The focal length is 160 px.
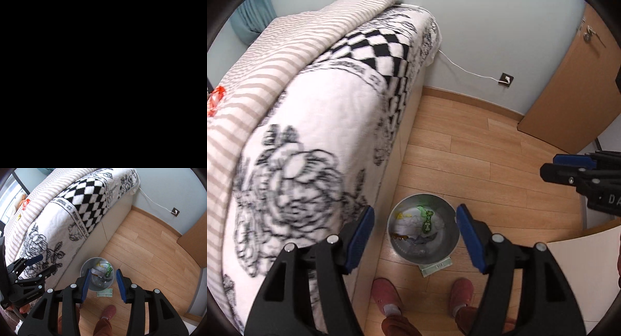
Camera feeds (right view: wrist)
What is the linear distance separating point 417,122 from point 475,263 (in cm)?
95.4

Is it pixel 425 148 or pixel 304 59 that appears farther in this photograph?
pixel 425 148

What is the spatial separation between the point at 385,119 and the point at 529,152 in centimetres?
109.8

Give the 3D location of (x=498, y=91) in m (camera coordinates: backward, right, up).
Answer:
(-0.896, 0.574, 0.526)

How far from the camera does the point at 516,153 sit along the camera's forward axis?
920 millimetres

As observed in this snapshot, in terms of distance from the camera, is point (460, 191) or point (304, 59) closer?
point (304, 59)

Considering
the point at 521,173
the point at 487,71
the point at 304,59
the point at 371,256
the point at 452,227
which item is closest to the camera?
the point at 304,59

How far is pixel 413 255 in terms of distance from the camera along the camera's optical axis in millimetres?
609

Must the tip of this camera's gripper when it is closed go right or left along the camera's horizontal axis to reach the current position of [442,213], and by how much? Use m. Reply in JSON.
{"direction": "right", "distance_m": 0.112}

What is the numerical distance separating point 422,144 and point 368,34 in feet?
2.251

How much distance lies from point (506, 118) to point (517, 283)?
1.157 meters

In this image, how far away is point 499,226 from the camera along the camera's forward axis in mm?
718

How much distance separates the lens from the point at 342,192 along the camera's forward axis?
0.161 meters

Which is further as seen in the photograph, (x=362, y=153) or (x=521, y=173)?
(x=521, y=173)

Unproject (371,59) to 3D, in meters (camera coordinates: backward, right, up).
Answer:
(-0.208, -0.070, 0.177)

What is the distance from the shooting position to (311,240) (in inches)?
4.61

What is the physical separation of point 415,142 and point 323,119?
30.12 inches

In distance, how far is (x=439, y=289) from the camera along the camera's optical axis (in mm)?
581

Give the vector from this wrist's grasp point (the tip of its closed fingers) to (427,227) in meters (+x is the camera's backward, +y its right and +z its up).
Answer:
(-0.558, 0.059, -0.235)

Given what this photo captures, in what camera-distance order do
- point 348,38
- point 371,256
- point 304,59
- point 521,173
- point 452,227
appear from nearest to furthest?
point 304,59 → point 348,38 → point 371,256 → point 452,227 → point 521,173

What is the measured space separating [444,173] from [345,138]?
2.319 ft

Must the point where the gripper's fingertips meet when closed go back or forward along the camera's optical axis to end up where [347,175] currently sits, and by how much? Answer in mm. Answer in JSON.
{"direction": "forward", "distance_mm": 38}

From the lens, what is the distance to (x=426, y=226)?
0.692m

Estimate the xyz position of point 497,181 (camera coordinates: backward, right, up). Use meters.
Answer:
(-0.826, 0.474, -0.074)

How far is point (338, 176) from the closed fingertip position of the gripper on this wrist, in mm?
87

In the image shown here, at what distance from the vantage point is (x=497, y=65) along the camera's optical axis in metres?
0.718

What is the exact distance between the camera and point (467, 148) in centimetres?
90.3
